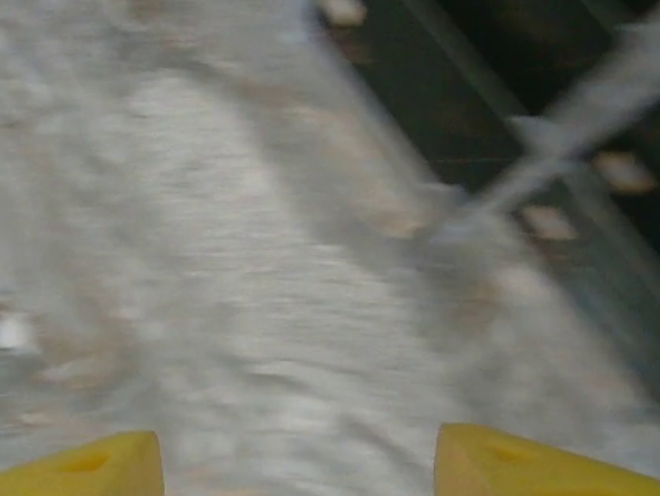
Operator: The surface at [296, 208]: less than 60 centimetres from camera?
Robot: Yes
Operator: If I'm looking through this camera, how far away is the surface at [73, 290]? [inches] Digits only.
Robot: 10.1
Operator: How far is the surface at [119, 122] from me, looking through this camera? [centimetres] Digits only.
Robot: 25.5
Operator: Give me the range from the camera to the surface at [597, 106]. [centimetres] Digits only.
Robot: 16.9
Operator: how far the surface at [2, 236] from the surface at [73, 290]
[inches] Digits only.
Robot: 1.7
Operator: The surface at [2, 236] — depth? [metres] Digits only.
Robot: 0.263
